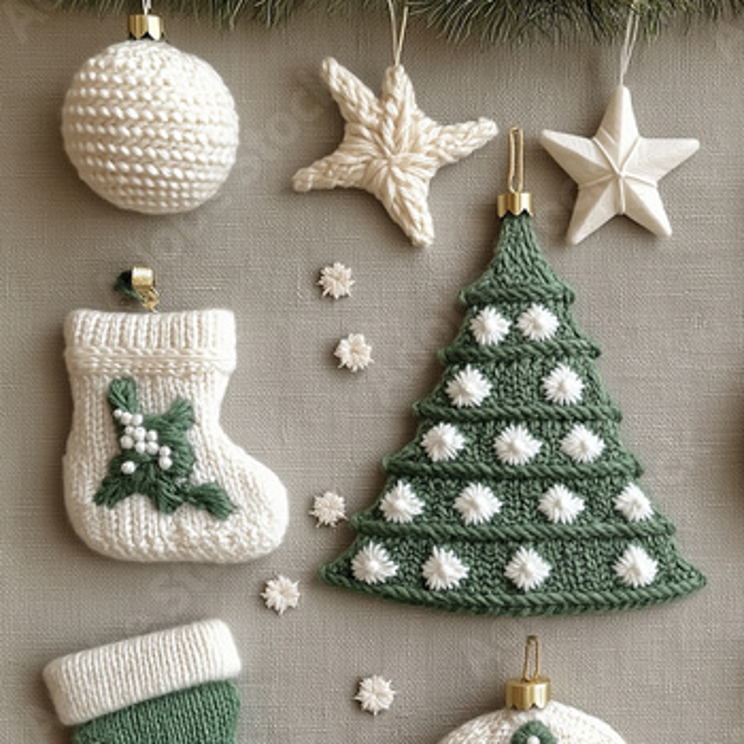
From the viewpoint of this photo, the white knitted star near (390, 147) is 63 centimeters away.
